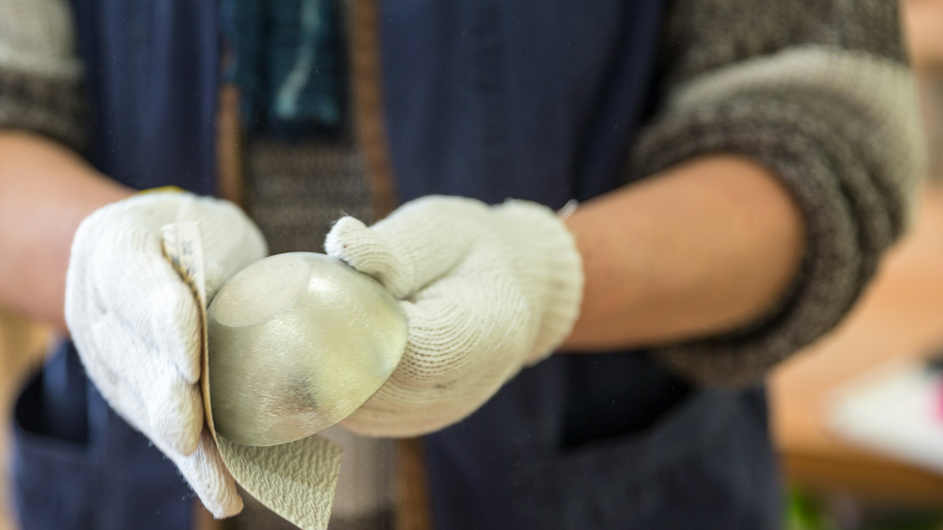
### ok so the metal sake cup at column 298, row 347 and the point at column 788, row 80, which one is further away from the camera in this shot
point at column 788, row 80

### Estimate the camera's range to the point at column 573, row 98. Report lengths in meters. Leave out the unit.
0.867

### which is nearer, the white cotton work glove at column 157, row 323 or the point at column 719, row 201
white cotton work glove at column 157, row 323

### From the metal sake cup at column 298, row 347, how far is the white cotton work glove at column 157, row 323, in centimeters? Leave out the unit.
7.6

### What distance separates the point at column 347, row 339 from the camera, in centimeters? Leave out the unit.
69.0

